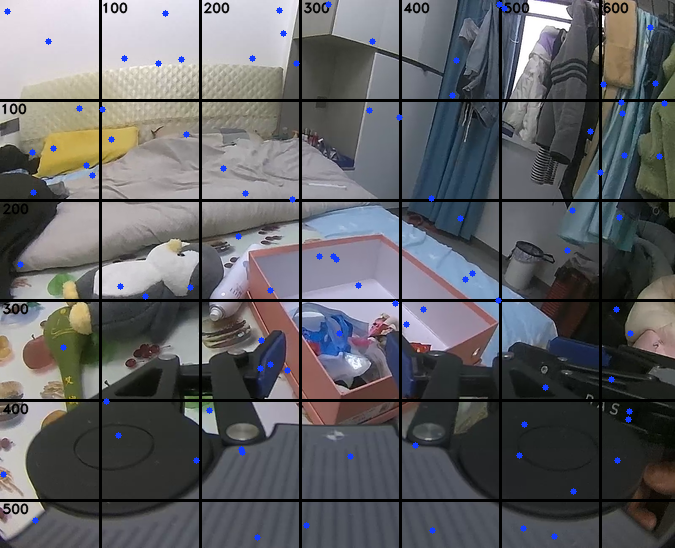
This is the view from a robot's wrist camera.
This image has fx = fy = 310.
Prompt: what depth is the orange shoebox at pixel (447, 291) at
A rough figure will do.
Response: The camera's distance to the orange shoebox at pixel (447, 291) comes out to 56cm.

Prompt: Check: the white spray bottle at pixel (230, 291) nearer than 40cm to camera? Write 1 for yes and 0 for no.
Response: 0

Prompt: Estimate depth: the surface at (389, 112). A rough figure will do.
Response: The camera sees the surface at (389, 112) at a depth of 207cm.

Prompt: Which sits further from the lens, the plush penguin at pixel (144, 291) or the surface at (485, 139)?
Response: Of the pair the surface at (485, 139) and the plush penguin at pixel (144, 291), the one farther out is the surface at (485, 139).

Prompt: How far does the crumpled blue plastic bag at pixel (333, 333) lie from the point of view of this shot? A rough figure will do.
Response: From the viewpoint of this photo, the crumpled blue plastic bag at pixel (333, 333) is 46cm away.

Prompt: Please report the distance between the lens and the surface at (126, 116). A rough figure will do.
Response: The estimated depth of the surface at (126, 116) from the camera is 145cm.

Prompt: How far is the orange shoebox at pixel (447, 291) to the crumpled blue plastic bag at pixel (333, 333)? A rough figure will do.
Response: From the orange shoebox at pixel (447, 291) to the crumpled blue plastic bag at pixel (333, 333) it is 24cm.

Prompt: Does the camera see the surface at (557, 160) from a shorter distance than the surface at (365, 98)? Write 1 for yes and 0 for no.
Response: 1

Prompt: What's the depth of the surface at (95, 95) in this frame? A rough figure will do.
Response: The depth of the surface at (95, 95) is 125cm.

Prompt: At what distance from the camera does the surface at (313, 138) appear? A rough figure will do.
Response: The z-distance from the camera to the surface at (313, 138) is 218cm.

